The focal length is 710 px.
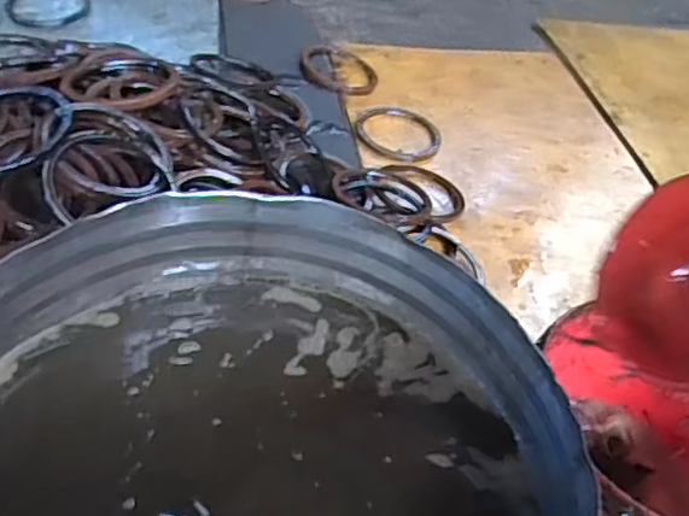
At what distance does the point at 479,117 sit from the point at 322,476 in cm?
118.2

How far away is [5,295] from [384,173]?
862 mm

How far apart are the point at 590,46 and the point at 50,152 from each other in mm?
1562

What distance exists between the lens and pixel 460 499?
2.153ft

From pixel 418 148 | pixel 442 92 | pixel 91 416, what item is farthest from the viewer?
pixel 442 92

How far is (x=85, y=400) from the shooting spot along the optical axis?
0.68 m

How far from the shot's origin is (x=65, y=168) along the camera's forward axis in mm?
1021

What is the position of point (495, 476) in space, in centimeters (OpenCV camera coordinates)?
(14.3, 20.8, 67.2)

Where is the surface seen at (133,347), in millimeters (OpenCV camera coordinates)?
(-220, 94, 738)

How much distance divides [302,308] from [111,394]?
0.759ft

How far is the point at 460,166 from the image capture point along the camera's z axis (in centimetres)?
151.9

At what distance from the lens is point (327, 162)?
1382mm

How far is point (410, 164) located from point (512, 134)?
303 mm

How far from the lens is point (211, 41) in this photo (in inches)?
67.12

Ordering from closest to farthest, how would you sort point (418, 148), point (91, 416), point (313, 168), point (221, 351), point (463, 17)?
point (91, 416) → point (221, 351) → point (313, 168) → point (418, 148) → point (463, 17)

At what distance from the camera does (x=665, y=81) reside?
73.26 inches

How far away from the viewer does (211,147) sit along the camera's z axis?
124.1 centimetres

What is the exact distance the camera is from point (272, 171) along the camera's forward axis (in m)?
1.22

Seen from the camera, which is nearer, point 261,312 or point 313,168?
point 261,312

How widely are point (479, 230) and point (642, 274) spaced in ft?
2.40

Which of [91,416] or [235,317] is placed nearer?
[91,416]

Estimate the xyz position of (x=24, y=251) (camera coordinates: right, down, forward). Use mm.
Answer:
(-297, -6, 657)
